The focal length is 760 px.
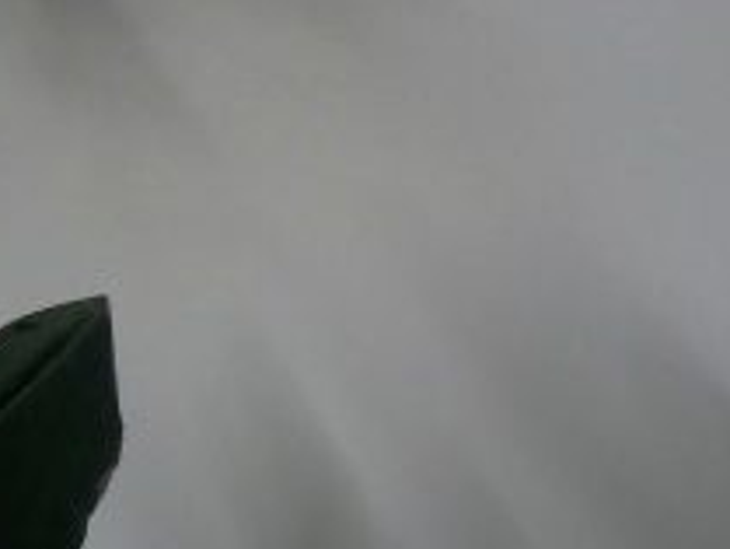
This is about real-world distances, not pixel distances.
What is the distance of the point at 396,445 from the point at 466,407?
0.02 m

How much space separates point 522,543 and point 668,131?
0.12 m

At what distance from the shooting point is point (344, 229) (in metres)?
0.19

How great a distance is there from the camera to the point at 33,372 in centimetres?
7.6

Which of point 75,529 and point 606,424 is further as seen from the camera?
point 606,424

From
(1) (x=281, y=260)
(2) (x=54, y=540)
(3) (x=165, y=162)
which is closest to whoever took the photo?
(2) (x=54, y=540)

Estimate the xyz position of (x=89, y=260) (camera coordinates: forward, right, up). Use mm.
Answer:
(193, -70, 3)

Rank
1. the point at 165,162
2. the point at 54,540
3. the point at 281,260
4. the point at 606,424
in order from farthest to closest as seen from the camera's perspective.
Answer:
the point at 165,162, the point at 281,260, the point at 606,424, the point at 54,540

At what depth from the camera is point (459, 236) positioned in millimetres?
187

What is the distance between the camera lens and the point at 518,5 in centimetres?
23.9

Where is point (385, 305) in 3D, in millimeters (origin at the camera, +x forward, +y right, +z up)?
(176, 5, -7)

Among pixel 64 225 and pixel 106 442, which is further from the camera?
pixel 64 225

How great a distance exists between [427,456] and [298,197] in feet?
0.26

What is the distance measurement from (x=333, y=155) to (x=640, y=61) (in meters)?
0.09

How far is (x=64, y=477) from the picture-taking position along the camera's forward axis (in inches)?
3.08

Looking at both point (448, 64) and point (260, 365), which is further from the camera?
point (448, 64)

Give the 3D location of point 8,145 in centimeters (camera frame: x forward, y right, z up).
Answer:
(22.3, -10.5, 3.8)

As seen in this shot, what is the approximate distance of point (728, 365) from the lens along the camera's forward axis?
15.9cm

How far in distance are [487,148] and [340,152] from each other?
39mm

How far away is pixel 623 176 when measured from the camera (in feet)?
0.64

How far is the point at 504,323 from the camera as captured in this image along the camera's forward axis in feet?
0.56

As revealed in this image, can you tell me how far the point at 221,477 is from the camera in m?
0.15

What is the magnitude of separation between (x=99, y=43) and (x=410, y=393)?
0.535 feet
